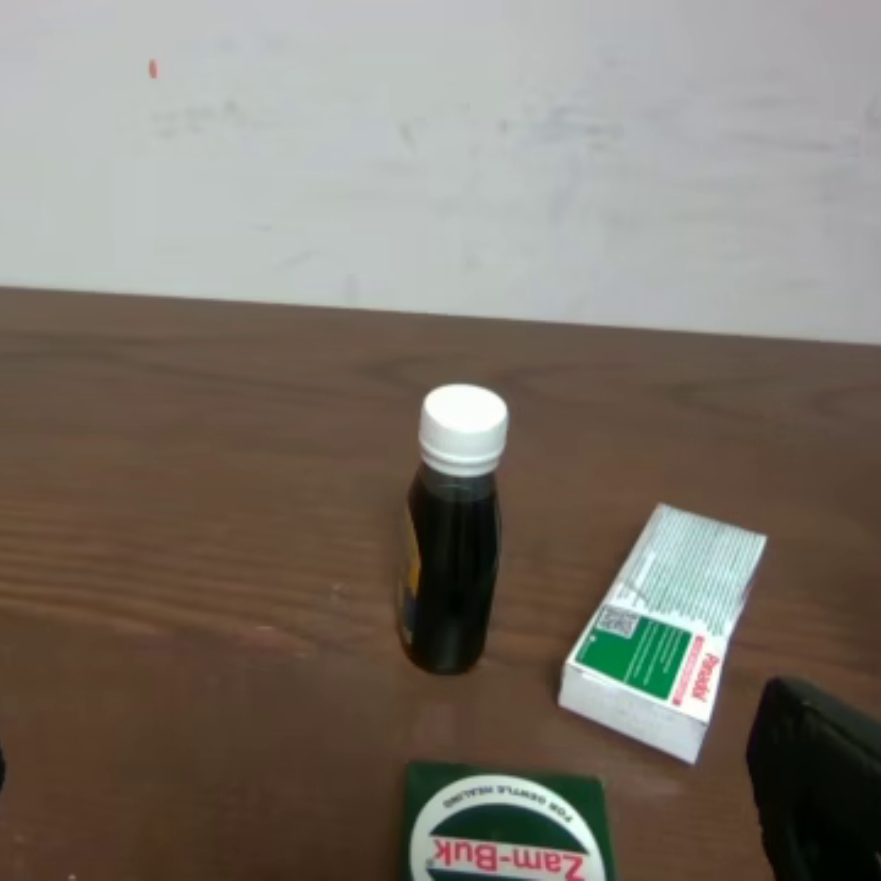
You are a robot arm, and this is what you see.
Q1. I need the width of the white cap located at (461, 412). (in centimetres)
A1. 2.8

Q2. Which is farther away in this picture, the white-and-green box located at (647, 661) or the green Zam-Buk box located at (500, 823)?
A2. white-and-green box

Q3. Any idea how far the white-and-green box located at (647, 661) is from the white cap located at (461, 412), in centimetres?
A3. 11.5

